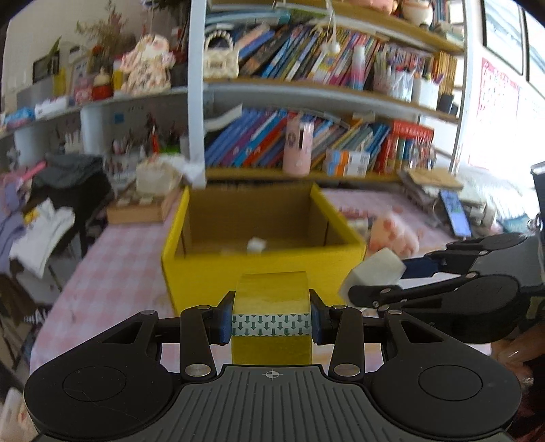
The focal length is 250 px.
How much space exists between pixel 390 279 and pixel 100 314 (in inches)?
15.23

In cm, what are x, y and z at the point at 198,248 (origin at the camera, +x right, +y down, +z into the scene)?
(-14.4, 2.6, 47.1)

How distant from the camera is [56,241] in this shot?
438 millimetres

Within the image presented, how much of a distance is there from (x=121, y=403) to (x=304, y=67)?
0.85m

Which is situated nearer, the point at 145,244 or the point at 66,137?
the point at 145,244

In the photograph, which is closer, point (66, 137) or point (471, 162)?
point (66, 137)

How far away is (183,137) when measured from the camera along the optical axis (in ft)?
2.35

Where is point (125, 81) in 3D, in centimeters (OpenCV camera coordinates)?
(-42.5, -43.8, 53.3)

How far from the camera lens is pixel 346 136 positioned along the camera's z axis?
0.79 m

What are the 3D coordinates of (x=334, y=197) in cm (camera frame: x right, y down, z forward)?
(17.9, -11.1, 73.6)

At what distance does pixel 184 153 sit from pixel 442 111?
3.021 ft

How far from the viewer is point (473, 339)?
0.09 metres

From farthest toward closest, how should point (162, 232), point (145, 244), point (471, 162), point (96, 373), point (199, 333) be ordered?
point (471, 162), point (162, 232), point (145, 244), point (199, 333), point (96, 373)

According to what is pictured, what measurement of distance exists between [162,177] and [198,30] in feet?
1.39

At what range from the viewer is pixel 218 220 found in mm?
469

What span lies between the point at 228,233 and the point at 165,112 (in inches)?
26.44

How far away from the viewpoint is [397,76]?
61.4cm

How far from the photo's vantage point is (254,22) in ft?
1.78

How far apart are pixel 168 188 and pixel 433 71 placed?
0.99 metres

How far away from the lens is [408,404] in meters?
0.04

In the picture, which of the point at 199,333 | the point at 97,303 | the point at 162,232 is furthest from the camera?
the point at 162,232

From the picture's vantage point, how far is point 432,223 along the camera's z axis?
2.000 feet
